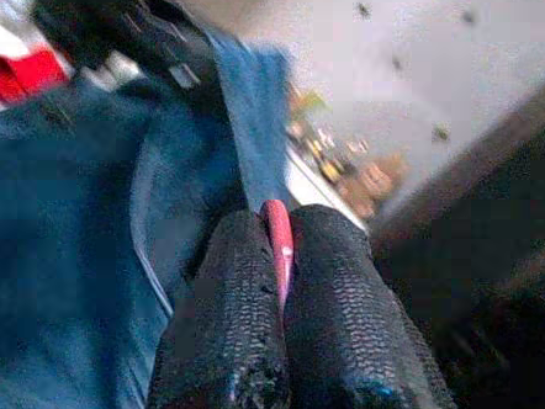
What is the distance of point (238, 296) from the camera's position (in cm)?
6.5

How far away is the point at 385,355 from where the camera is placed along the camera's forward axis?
0.059 meters

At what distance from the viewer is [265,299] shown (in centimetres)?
6.6

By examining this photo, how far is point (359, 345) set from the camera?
0.196ft

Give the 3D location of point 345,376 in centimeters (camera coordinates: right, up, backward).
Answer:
(0.8, -1.9, -5.8)

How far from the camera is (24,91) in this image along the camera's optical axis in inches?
24.13

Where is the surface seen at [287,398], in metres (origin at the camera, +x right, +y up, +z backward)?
(0.002, -0.023, -0.061)

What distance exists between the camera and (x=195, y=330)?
0.063m

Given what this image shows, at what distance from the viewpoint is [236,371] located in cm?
5.6

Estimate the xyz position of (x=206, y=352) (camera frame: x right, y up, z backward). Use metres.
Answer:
(-0.008, -0.018, -0.060)

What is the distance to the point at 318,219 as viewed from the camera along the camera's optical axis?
84 mm

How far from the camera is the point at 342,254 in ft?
0.240
